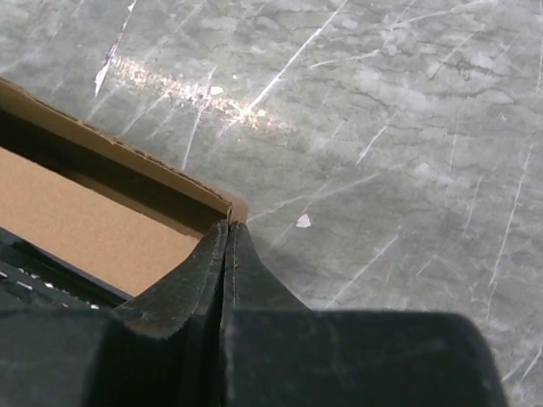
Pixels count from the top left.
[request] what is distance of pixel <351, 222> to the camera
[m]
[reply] 0.287 metres
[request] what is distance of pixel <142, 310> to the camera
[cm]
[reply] 7.8 centimetres
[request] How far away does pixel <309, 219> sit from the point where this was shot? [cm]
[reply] 29.0 centimetres
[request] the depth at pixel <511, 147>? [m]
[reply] 0.278 metres
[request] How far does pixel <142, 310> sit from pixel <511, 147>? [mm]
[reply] 267 millimetres
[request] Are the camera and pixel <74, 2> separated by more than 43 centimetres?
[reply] No
